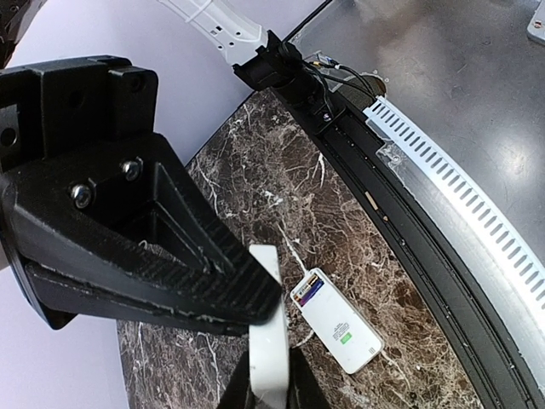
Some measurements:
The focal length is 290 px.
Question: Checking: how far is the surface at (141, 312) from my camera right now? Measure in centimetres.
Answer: 7.1

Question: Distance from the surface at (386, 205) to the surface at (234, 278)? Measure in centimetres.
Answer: 30.7

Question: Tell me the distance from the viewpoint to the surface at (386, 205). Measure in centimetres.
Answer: 34.1

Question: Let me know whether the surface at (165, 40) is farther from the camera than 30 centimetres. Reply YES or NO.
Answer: YES

